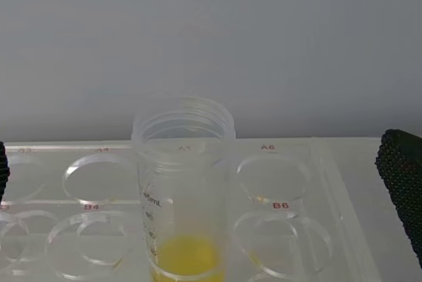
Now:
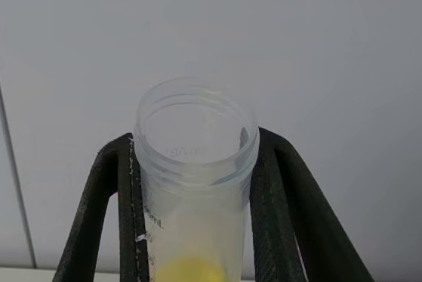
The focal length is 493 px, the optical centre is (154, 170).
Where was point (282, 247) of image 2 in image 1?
on the gripper
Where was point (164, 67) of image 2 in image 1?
out of view
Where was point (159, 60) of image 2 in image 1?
out of view
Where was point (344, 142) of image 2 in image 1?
out of view
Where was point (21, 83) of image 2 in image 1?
out of view
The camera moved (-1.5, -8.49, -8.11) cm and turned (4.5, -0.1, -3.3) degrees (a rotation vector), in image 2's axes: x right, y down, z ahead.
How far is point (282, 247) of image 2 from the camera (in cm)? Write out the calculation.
Match in image 1: it moves with the camera, so can't triangulate
Depth ≈ 9.2 cm
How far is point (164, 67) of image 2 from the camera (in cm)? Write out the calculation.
Match in image 1: out of view, so can't triangulate
Depth ≈ 32.7 cm
